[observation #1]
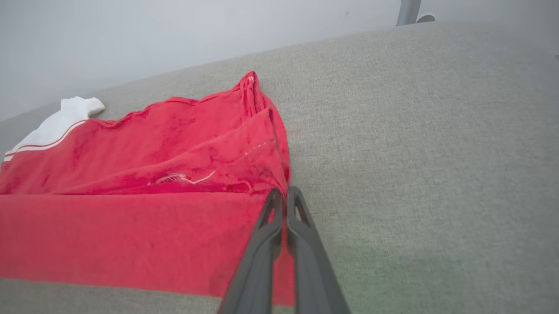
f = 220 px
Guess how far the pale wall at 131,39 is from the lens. Approx. 18.5 in
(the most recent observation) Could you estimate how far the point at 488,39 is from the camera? Approx. 10.4 in
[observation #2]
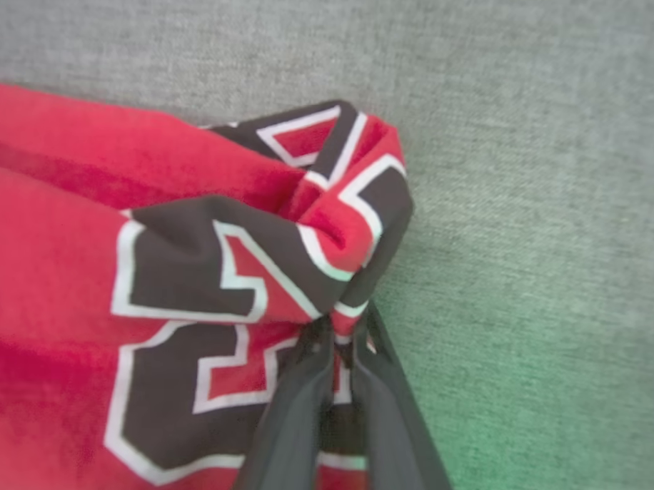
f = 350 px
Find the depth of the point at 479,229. Approx. 3.5 in
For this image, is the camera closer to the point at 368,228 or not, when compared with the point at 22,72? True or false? True
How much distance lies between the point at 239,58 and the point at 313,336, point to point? Approx. 2.9 in
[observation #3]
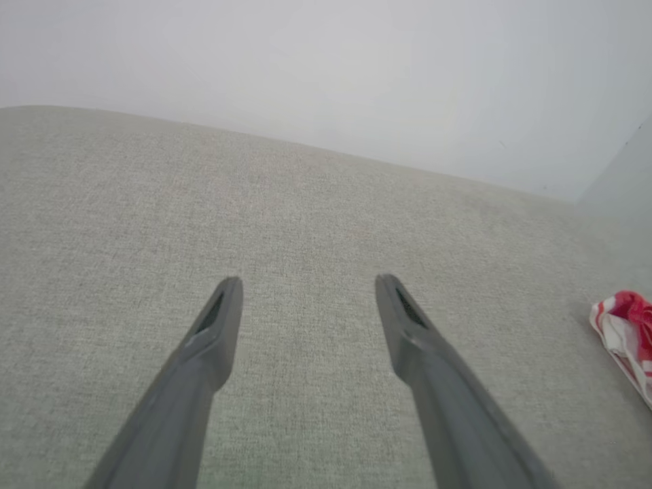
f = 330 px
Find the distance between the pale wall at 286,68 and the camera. Approx. 20.2 in
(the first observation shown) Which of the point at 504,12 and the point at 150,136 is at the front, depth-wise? The point at 150,136
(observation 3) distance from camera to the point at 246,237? Approx. 9.9 in
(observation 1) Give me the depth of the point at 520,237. Approx. 5.7 in
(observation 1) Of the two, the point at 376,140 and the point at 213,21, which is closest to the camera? The point at 376,140
